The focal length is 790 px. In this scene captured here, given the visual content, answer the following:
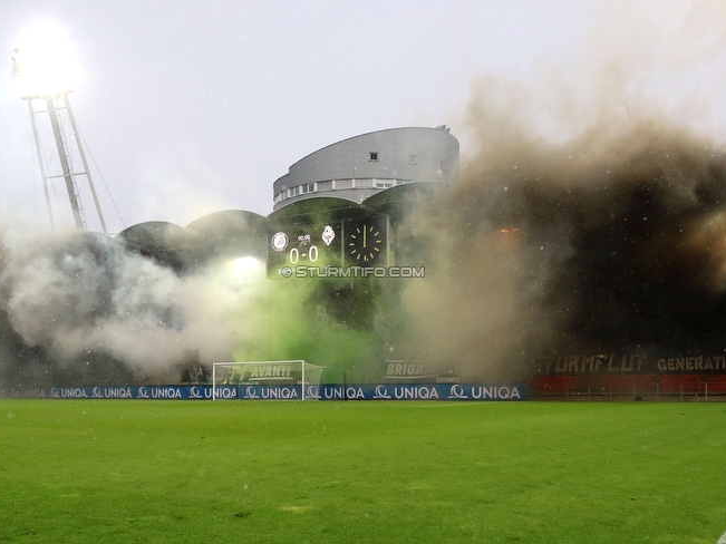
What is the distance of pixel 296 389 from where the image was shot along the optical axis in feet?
159

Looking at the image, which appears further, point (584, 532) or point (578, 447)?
point (578, 447)

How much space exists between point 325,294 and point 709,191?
84.5ft

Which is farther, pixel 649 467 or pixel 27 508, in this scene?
pixel 649 467

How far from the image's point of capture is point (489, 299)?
5015 cm

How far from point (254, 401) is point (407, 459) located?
33.3m

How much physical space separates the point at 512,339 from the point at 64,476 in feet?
138

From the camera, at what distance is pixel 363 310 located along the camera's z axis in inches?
2190

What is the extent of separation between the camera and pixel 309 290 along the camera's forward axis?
184 feet

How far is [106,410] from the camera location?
30023mm

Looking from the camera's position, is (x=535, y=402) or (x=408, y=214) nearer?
(x=535, y=402)

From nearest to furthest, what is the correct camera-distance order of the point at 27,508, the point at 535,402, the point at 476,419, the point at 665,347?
1. the point at 27,508
2. the point at 476,419
3. the point at 535,402
4. the point at 665,347

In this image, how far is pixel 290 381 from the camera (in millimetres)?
49423

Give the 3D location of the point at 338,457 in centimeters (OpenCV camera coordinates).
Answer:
(-37, 278, 1186)

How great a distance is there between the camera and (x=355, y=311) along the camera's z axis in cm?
5587

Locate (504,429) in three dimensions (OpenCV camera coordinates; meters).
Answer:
(3.22, 3.58, 18.00)

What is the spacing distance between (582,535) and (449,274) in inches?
1771

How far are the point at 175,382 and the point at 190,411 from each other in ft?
103

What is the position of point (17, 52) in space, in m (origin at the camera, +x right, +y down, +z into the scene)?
(-26.34, -16.69, 60.01)

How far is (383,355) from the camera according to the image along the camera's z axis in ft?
180

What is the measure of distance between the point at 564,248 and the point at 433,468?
38.8 meters

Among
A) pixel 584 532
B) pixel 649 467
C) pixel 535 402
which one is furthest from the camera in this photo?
pixel 535 402

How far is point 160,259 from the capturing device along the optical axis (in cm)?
5968
